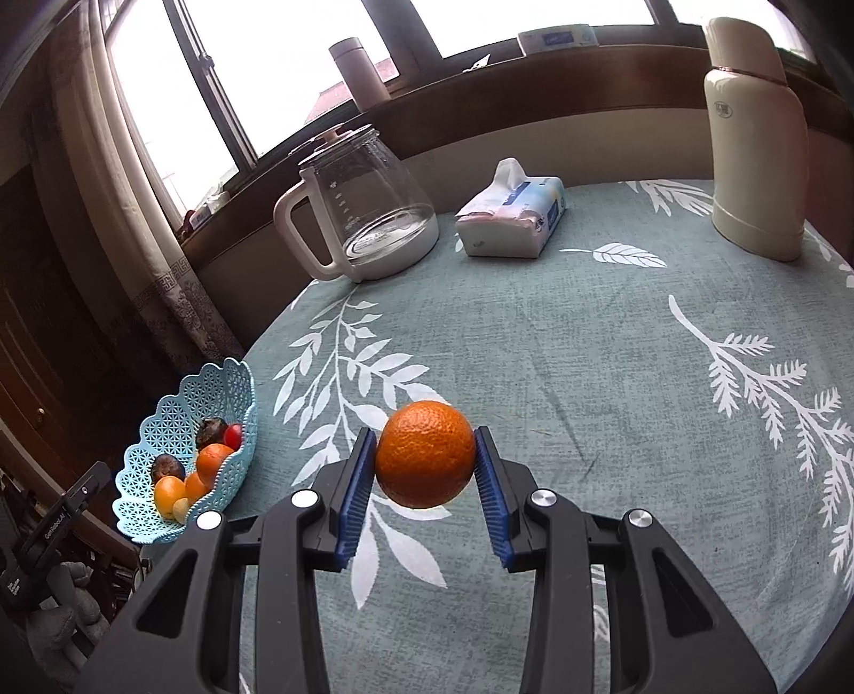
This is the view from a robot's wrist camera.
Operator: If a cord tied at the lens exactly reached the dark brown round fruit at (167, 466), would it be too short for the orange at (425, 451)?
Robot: no
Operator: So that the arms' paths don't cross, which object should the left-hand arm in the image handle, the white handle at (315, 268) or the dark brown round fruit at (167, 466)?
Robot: the dark brown round fruit
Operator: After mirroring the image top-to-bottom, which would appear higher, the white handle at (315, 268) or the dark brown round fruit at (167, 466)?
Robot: the dark brown round fruit
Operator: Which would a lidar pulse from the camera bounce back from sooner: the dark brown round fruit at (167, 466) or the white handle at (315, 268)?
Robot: the dark brown round fruit
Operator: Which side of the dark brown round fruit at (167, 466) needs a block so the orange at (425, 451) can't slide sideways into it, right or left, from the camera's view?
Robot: right
